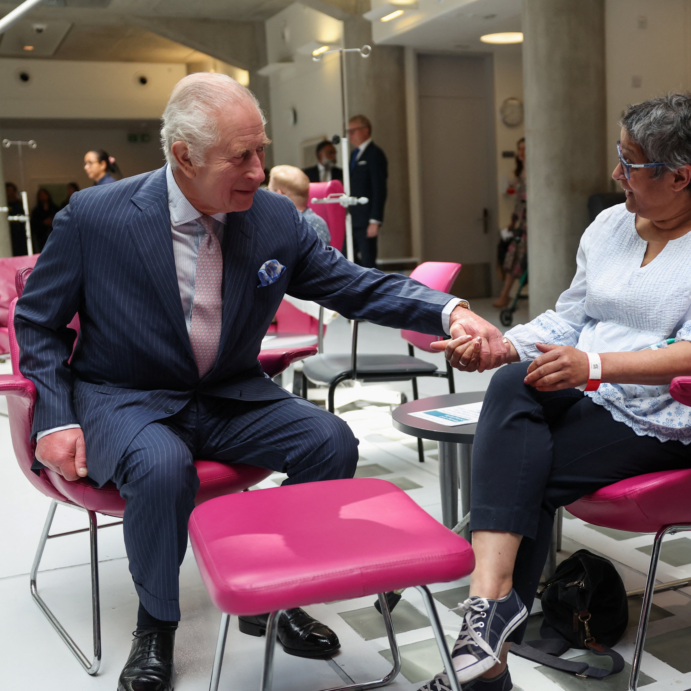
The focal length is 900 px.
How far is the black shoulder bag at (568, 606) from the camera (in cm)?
204.1
